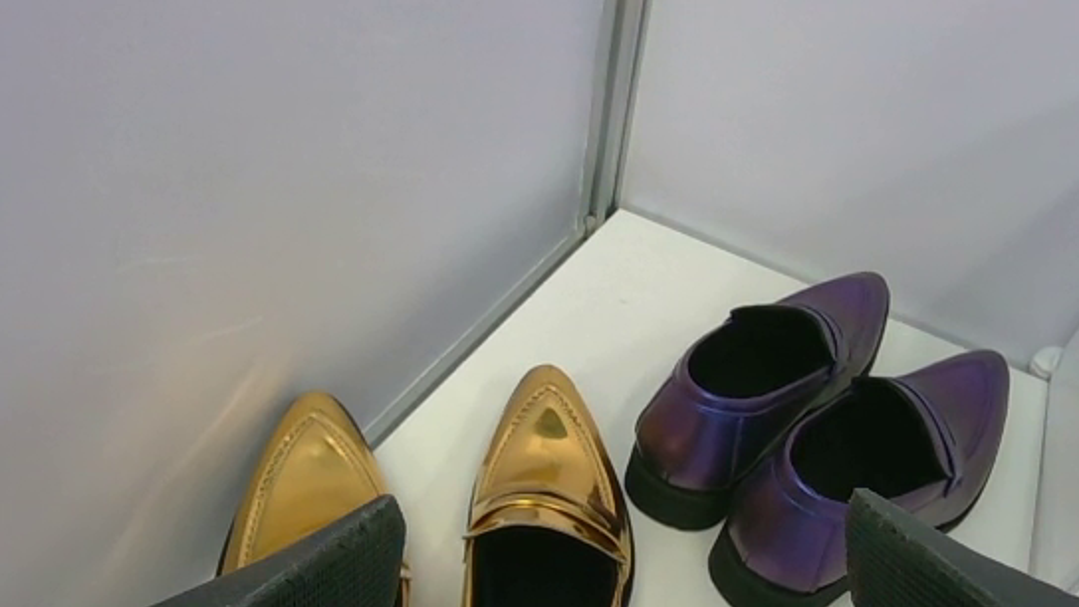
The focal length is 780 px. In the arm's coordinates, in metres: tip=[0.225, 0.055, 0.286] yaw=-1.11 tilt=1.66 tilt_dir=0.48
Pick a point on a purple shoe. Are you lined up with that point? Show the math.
Purple shoe: pixel (780, 358)
Going straight down, the gripper lands: below the image
Gap right in the image ≈ 0.135 m
Gap up in the image ≈ 0.288 m
Image right, in the arm's axes = (cos(yaw), sin(yaw)) = (cos(-1.11), sin(-1.11)) = (0.445, -0.896)
Image up, in the arm's axes = (-sin(yaw), cos(yaw)) = (0.896, 0.445)
Move = gap right × image right + gap up × image up = 0.135 × (0.445, -0.896) + 0.288 × (0.896, 0.445) = (0.318, 0.007) m
Target = tip + move = (0.225, 0.055) + (0.318, 0.007) = (0.543, 0.062) m
Distance to move = √(0.318² + 0.007²) = 0.318 m
Lined up (within 0.02 m)? 0.318 ≥ 0.02, so no
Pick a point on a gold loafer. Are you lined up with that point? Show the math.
Gold loafer: pixel (550, 536)
Going straight down, the gripper lands: below the image
Gap right in the image ≈ -0.004 m
Gap up in the image ≈ 0.136 m
Image right, in the arm's axes = (cos(yaw), sin(yaw)) = (cos(-1.11), sin(-1.11)) = (0.445, -0.896)
Image up, in the arm's axes = (-sin(yaw), cos(yaw)) = (0.896, 0.445)
Move = gap right × image right + gap up × image up = -0.004 × (0.445, -0.896) + 0.136 × (0.896, 0.445) = (0.120, 0.064) m
Target = tip + move = (0.225, 0.055) + (0.120, 0.064) = (0.345, 0.119) m
Distance to move = √(0.120² + 0.064²) = 0.136 m
Lined up (within 0.02 m)? 0.136 ≥ 0.02, so no
